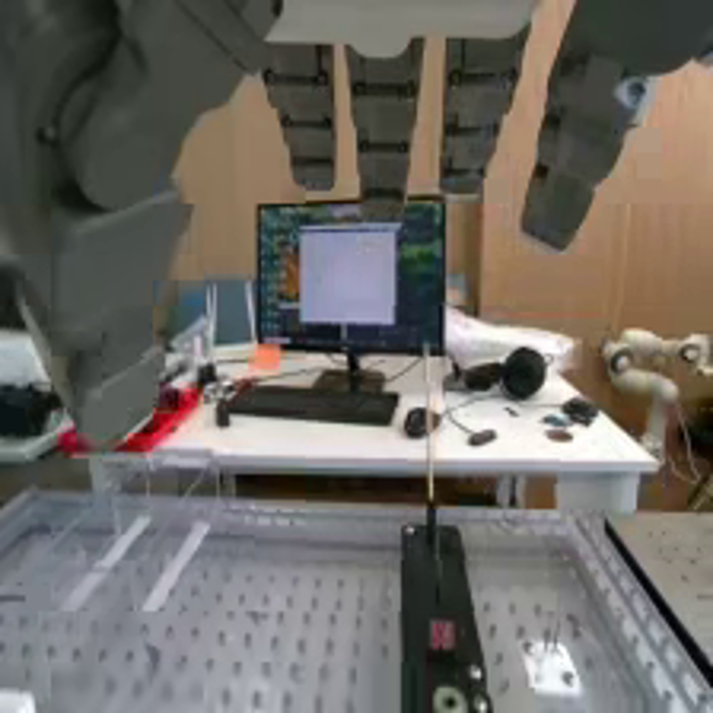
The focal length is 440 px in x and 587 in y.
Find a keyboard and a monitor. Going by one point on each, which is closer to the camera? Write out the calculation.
Keyboard: at (272, 402), depth: about 112.5 cm
Monitor: at (329, 278), depth: about 125.3 cm
Compare the depths: 112.5 < 125.3
Closer: keyboard
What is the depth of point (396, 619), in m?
0.416
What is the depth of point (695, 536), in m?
0.518
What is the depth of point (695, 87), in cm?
250.3
